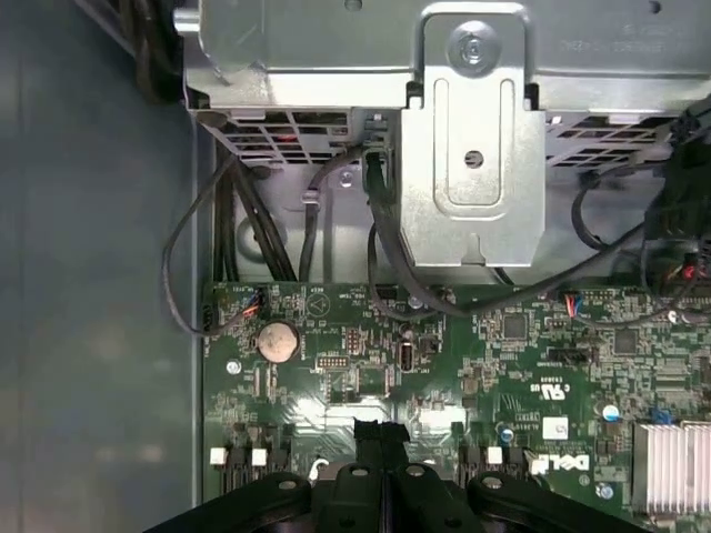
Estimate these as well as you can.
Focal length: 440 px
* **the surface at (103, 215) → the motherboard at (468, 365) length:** 18.1 cm
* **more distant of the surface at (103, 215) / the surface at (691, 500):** The surface at (691, 500)
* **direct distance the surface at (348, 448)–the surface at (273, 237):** 12.0 cm
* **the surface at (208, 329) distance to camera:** 22.4 cm
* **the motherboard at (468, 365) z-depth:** 23.2 cm
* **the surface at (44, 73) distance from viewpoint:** 11.9 cm
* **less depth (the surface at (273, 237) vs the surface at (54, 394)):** The surface at (54, 394)
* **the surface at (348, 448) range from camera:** 23.3 cm
